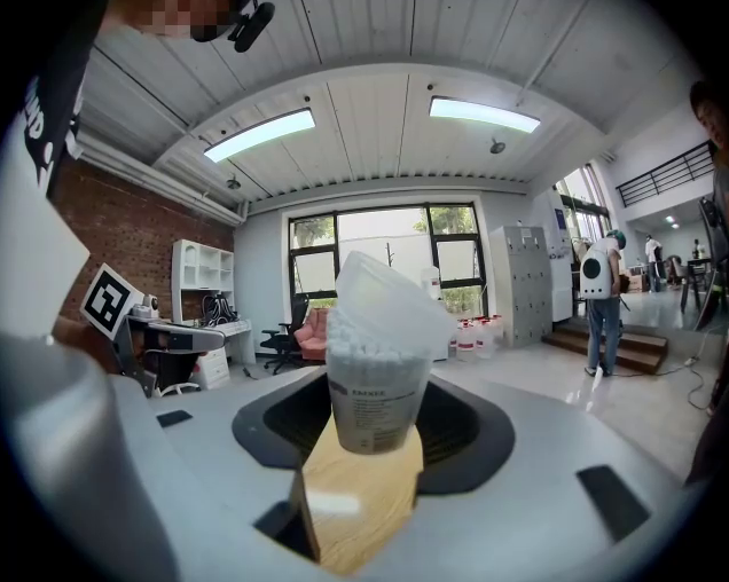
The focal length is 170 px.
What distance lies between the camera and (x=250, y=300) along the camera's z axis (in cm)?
284.4

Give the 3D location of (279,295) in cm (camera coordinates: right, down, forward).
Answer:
(-147.3, 7.7, 281.1)

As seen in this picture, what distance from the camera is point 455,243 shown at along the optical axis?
2840mm

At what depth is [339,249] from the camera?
3.05m

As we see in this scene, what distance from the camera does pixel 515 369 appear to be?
1.51m

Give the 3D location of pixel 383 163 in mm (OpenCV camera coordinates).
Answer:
(267, -1885, 2162)

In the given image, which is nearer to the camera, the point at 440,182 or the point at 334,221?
the point at 440,182

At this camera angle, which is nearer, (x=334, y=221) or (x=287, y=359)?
(x=287, y=359)

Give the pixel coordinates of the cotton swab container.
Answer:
(371, 398)

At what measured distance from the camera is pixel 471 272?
2.82m

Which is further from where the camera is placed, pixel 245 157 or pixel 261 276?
pixel 261 276

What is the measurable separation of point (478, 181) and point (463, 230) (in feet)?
3.09

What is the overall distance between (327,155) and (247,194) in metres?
1.71

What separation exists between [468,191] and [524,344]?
2.69m

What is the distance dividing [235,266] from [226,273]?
441 millimetres

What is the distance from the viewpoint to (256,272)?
2853mm

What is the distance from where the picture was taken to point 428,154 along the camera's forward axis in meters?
1.93

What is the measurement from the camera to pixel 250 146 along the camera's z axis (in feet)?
3.87
